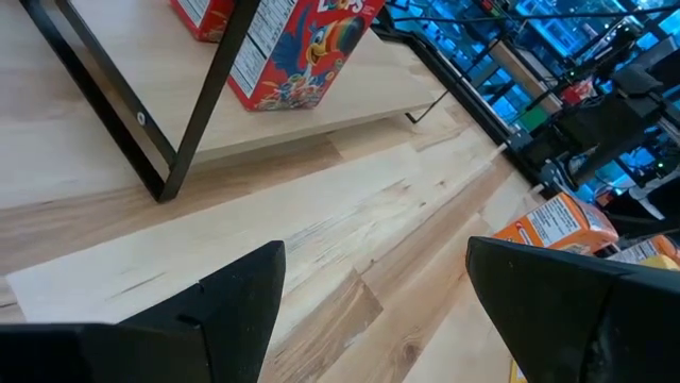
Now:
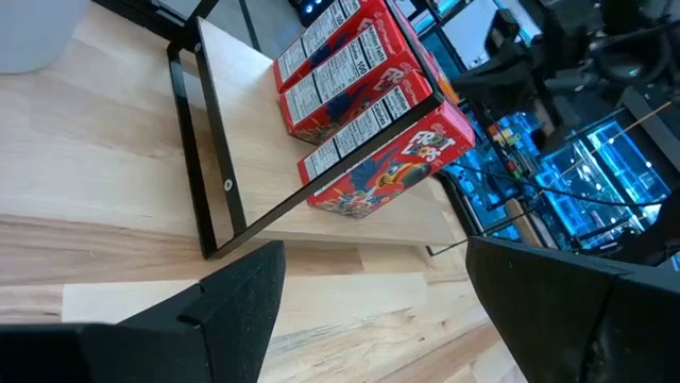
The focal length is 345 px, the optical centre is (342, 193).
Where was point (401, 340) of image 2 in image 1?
[401, 212]
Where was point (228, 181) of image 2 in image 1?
[140, 114]
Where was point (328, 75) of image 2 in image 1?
out of view
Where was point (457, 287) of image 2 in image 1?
[450, 145]
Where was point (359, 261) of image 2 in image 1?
[335, 152]
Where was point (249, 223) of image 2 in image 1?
[177, 150]
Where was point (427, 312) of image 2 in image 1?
[423, 178]
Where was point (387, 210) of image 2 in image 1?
[341, 88]
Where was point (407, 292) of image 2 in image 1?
[396, 165]
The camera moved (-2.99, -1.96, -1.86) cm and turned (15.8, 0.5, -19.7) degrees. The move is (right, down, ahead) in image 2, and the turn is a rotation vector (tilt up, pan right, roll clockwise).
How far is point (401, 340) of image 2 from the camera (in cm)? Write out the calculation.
Match in image 1: (401, 212)
Lens distortion: small
Without the rotation = (401, 212) rotated by (-15.8, -0.5, 19.7) degrees = (374, 329)
Shift in x = 374 - 401 = -27 px
Pixels from centre = 374 - 342 = 32 px
Depth = (focal length * move right - pixels from centre * move ahead) / shift = (345 * (-2.99) - 32 * (-1.86)) / (-27) = (-1031.55 - (-59.52)) / (-27) = -972.03 / (-27) = 36.0 cm
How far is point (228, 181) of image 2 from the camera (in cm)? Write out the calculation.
Match in image 1: (140, 114)
Lens distortion: small
Without the rotation = (140, 114) rotated by (-15.8, -0.5, 19.7) degrees = (167, 148)
Shift in x = 167 - 228 = -61 px
Pixels from centre = 167 - 342 = -175 px
Depth = (focal length * move right - pixels from centre * move ahead) / shift = (345 * (-2.99) - (-175) * (-1.86)) / (-61) = (-1031.55 - 325.5) / (-61) = -1357.05 / (-61) = 22.2 cm
